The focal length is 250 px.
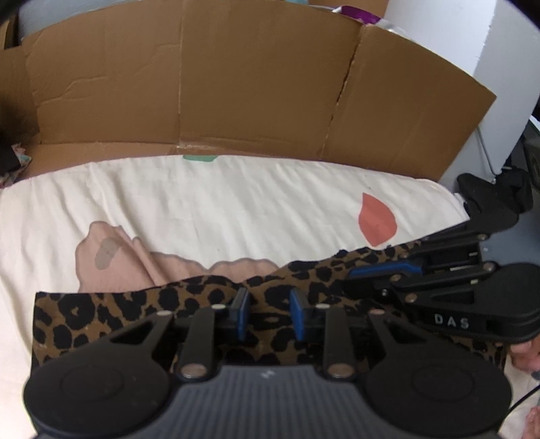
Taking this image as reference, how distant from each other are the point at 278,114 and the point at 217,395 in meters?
0.337

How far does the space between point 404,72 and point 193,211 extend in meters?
0.309

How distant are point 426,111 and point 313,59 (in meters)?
0.179

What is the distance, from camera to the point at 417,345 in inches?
2.43

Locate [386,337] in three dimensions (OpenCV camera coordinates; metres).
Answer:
(0.038, 0.034, 0.070)

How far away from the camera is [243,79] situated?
0.925 feet

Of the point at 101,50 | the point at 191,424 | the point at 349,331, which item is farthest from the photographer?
the point at 101,50

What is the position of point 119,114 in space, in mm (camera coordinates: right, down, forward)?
(-227, -179, 302)

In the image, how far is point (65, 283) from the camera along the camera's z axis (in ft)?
0.477

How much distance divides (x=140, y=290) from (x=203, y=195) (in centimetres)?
12.2

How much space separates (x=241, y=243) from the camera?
0.702 ft

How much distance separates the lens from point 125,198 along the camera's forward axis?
0.215 m

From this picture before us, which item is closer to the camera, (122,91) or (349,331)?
(349,331)

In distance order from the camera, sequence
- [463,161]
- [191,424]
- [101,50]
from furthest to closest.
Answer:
1. [463,161]
2. [101,50]
3. [191,424]

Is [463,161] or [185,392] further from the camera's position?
[463,161]

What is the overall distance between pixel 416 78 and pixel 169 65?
1.078 feet

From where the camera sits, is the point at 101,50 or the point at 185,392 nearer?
the point at 185,392

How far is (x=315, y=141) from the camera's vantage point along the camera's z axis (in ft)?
1.143

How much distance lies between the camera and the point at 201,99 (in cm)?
30.0

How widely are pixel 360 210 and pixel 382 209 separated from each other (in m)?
0.035

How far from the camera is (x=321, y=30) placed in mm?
224

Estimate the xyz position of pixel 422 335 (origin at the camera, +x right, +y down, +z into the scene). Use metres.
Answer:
(0.052, 0.035, 0.069)

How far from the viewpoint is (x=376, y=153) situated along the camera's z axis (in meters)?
0.350
